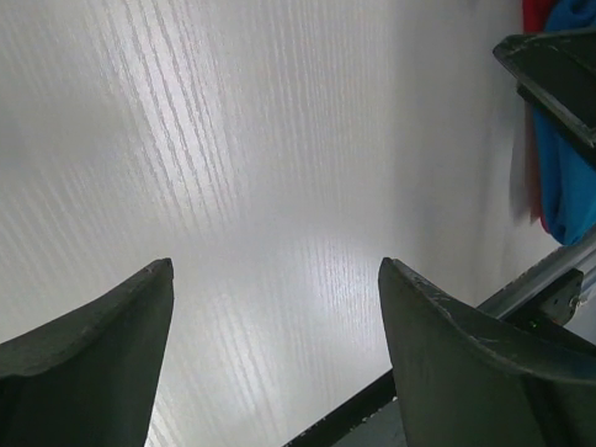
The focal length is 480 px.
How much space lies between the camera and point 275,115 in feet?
0.732

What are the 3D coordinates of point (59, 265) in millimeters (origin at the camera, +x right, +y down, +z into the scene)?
(-98, 17, 192)

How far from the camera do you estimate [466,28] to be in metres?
0.277

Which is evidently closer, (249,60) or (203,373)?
(249,60)

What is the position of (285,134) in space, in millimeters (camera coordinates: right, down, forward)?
(-7, -43, 231)

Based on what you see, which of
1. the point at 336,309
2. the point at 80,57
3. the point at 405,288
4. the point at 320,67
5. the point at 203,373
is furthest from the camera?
the point at 336,309

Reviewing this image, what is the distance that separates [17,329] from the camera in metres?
0.192

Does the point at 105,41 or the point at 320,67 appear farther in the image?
the point at 320,67

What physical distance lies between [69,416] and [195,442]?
0.229 m

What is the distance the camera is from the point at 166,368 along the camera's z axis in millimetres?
247

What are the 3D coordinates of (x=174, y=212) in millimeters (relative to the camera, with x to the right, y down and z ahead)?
(-56, -5, 212)

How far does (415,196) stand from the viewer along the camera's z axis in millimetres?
312

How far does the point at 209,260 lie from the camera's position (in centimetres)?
23.5

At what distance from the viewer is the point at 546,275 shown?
19.10 inches

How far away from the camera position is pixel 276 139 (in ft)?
0.753

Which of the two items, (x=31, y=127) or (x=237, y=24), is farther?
(x=237, y=24)

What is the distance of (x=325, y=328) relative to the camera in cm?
31.2

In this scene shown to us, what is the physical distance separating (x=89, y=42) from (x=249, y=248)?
0.401 ft

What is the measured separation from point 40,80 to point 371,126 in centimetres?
16.5

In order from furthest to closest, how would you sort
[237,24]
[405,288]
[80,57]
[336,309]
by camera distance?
[336,309] > [237,24] > [80,57] > [405,288]

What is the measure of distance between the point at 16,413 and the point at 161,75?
5.90 inches

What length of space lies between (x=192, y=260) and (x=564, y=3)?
0.864 feet

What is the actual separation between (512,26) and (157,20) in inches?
9.12
